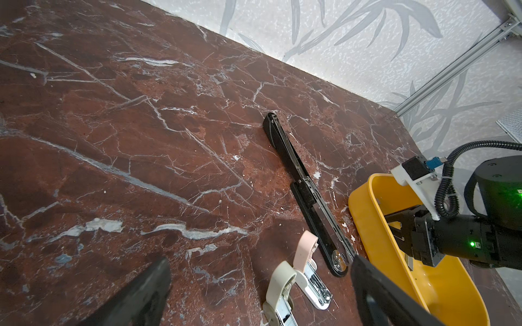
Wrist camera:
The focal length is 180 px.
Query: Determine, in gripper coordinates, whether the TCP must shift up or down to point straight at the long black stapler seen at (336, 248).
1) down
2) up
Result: 1
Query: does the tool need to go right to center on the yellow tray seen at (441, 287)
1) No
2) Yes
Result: 2
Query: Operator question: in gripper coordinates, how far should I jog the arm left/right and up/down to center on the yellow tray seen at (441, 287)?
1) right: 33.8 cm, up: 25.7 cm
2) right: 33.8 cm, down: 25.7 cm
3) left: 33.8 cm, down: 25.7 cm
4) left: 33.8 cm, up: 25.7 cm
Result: 2
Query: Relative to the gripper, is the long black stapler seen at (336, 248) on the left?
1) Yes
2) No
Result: 2
